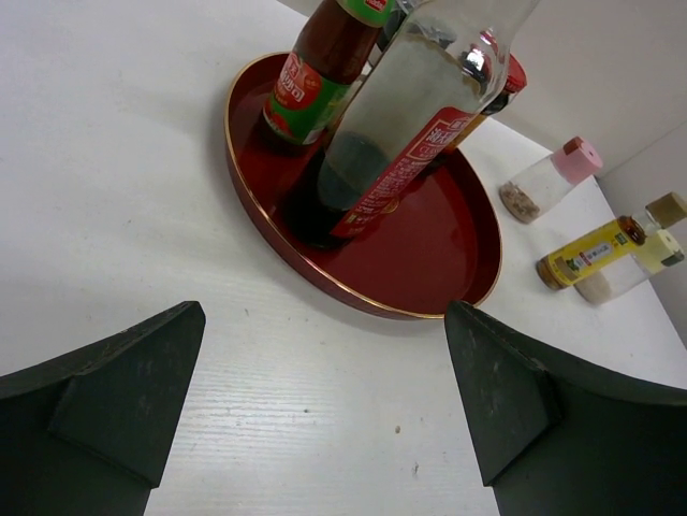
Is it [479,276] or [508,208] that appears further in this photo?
[508,208]

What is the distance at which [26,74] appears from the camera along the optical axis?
278 mm

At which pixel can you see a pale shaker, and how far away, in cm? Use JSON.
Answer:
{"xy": [636, 261], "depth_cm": 48.1}

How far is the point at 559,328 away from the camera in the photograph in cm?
46.3

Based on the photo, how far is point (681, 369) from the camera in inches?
22.60

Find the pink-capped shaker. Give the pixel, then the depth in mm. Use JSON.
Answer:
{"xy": [553, 183], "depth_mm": 499}

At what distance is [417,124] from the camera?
23.2 centimetres

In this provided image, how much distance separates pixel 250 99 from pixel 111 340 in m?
0.32

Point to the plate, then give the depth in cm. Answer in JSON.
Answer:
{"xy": [429, 242], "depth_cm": 41.1}

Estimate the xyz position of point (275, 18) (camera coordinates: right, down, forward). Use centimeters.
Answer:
(-7.0, -28.4, 48.2)

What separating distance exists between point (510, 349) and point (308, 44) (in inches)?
10.72

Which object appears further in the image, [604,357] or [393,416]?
[604,357]

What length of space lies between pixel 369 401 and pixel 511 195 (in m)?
0.37

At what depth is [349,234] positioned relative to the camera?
31.6 centimetres

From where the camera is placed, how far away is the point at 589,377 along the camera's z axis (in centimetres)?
7.7

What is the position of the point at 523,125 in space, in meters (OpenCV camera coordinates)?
(0.320, -0.237, 0.709)

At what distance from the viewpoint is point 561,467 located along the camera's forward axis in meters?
0.07

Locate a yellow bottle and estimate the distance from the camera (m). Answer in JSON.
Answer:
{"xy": [590, 255], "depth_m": 0.452}

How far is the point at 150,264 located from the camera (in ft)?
0.84

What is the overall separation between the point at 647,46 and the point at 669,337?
42.2cm

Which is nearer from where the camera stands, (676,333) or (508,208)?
(508,208)
